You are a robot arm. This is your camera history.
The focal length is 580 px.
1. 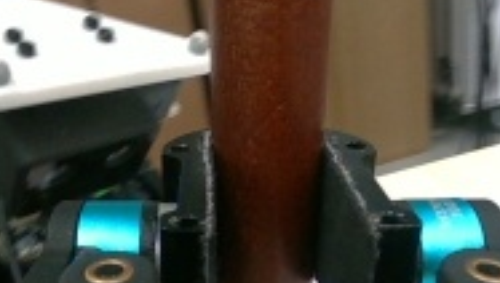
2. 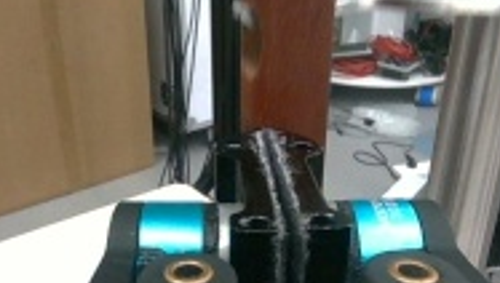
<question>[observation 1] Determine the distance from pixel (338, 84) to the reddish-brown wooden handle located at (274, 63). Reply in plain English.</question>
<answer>The actual distance between pixel (338, 84) and the reddish-brown wooden handle located at (274, 63) is close to 199.1 cm.</answer>
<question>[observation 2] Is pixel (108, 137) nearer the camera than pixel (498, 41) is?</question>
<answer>no</answer>
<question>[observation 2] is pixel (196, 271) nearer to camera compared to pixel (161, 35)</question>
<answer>yes</answer>
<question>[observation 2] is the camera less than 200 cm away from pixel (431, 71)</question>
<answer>no</answer>
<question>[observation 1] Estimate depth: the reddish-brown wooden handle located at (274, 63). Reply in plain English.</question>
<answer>The reddish-brown wooden handle located at (274, 63) is at a depth of 8.9 cm.</answer>
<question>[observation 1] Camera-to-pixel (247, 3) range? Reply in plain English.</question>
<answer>Looking through the camera, pixel (247, 3) is about 8.6 cm away.</answer>
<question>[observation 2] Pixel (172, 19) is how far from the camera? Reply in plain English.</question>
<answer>The camera's distance to pixel (172, 19) comes out to 153.5 cm.</answer>
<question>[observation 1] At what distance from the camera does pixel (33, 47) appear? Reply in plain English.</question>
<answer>The camera's distance to pixel (33, 47) comes out to 14.0 cm.</answer>
